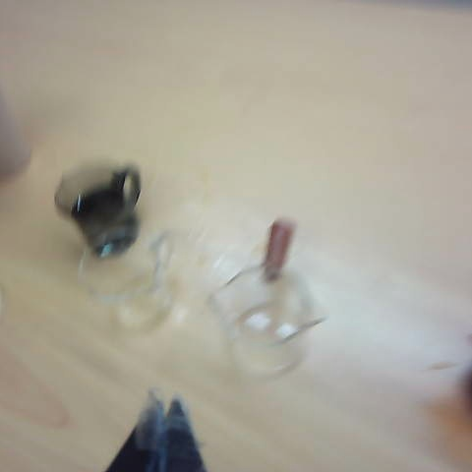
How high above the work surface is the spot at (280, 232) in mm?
~46 mm
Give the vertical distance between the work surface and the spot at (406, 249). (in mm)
~0 mm
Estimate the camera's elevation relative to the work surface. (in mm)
~322 mm
